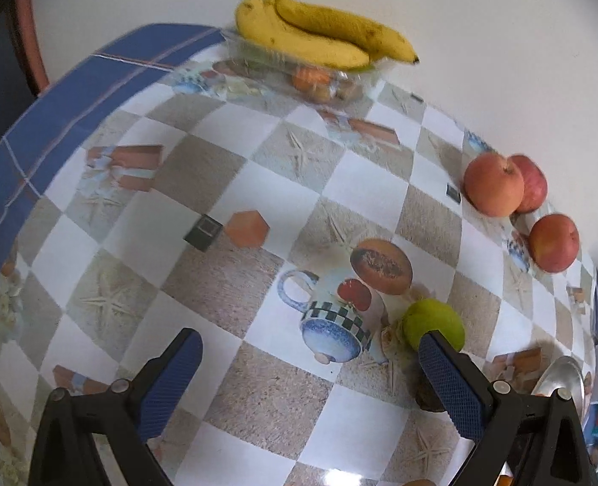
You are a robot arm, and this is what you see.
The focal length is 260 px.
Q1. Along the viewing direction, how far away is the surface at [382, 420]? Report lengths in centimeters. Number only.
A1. 14

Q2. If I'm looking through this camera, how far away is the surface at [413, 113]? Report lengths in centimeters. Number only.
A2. 28

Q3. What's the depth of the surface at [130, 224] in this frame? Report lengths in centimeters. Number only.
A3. 17

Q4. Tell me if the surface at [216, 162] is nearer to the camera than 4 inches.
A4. Nope

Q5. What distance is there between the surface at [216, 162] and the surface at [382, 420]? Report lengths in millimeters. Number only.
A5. 229

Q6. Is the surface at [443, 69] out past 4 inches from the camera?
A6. Yep

